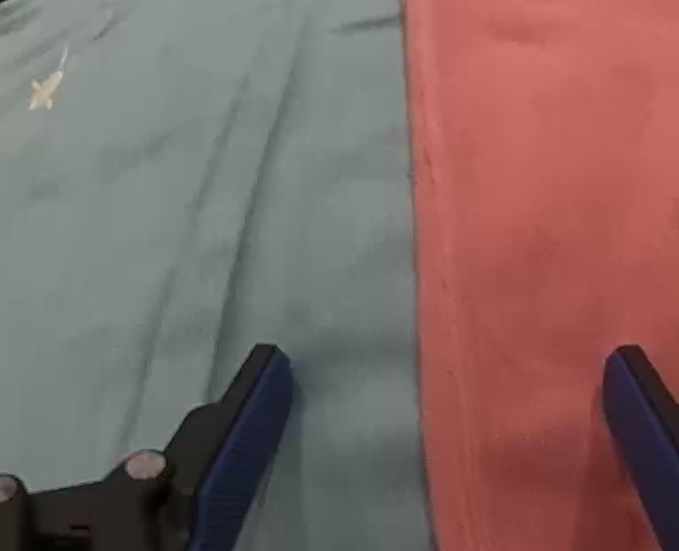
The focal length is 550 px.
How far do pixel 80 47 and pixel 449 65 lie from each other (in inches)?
7.79

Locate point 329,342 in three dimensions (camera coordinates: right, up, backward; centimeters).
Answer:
(-0.3, -1.5, -12.6)

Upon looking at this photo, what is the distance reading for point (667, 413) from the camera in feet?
0.27

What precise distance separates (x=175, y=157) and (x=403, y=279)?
8.7 centimetres

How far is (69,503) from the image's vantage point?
0.251ft

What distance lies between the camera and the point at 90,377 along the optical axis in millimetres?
137

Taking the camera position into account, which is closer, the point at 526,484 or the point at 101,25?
the point at 526,484

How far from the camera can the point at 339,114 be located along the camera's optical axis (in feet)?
0.52

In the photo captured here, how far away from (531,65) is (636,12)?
0.213 ft

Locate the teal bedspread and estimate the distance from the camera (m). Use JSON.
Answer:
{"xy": [113, 154], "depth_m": 0.181}

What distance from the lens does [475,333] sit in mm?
119

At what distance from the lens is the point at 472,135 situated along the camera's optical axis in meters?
0.14

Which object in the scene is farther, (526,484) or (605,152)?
(605,152)

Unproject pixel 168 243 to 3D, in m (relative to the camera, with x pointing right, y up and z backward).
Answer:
(-0.049, 0.008, -0.150)

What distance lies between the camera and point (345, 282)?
0.13 m

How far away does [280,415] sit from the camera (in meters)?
0.11

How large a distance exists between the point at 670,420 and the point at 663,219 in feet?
0.22

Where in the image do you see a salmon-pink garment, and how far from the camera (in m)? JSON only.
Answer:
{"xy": [655, 154], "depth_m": 0.136}

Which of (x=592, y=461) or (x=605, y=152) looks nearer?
(x=592, y=461)
